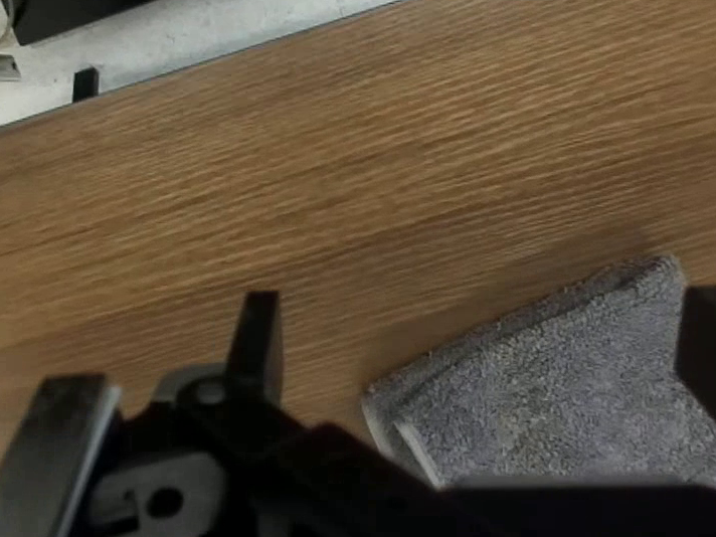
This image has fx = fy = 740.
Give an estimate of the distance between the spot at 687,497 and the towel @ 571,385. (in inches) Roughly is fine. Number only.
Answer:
12
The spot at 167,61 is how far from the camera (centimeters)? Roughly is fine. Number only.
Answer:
101
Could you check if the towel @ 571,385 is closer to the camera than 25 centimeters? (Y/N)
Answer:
N
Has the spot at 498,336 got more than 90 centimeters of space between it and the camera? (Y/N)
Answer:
N
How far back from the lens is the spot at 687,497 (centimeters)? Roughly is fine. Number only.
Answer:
9
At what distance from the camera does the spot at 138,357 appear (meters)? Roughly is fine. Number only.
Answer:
0.40
